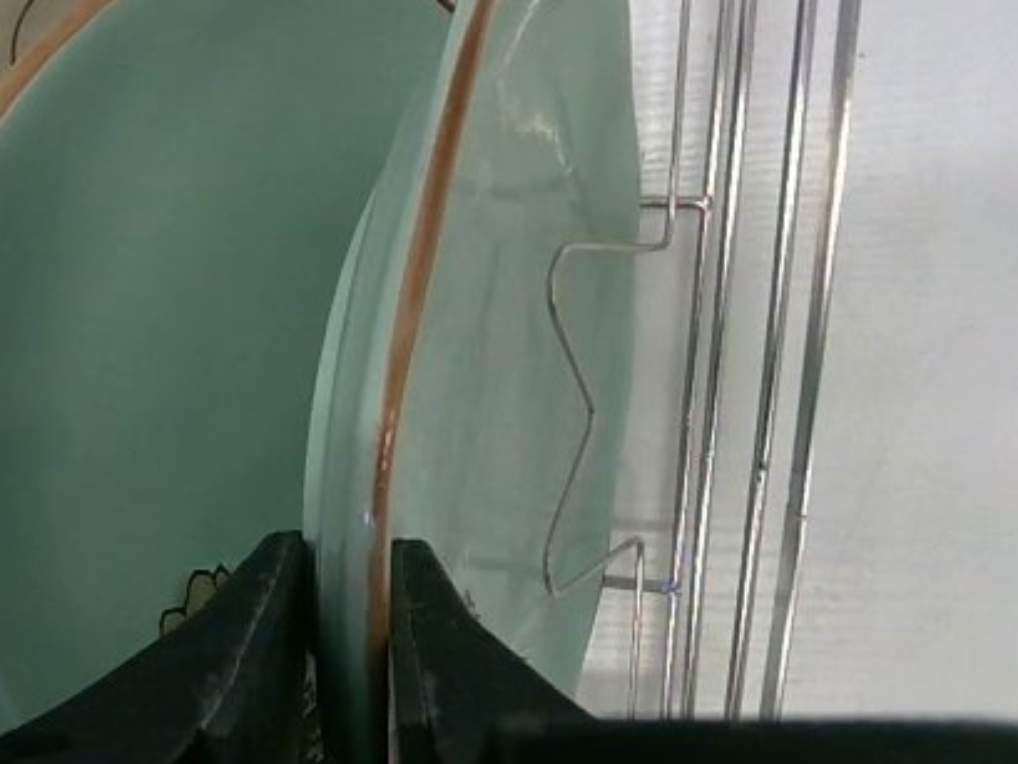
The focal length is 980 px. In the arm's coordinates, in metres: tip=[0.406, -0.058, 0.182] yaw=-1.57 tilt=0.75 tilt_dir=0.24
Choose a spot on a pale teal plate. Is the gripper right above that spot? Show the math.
Pale teal plate: at (513, 158)
Where the gripper would land: (479, 420)
Gap right in the image ≈ 0.018 m
Gap up in the image ≈ 0.066 m
Image right, in the arm's axes = (cos(yaw), sin(yaw)) = (cos(-1.57), sin(-1.57)) = (0.001, -1.000)
Image up, in the arm's axes = (-sin(yaw), cos(yaw)) = (1.000, 0.001)
Move = gap right · image right + gap up · image up = 0.018 · (0.001, -1.000) + 0.066 · (1.000, 0.001) = (0.066, -0.018) m
Goal = tip + move = (0.406, -0.058) + (0.066, -0.018) = (0.472, -0.076) m
Length of the move = √(0.066² + (-0.018)²) = 0.068 m
Lined up (within 0.02 m)? 0.068 ≥ 0.02, so no
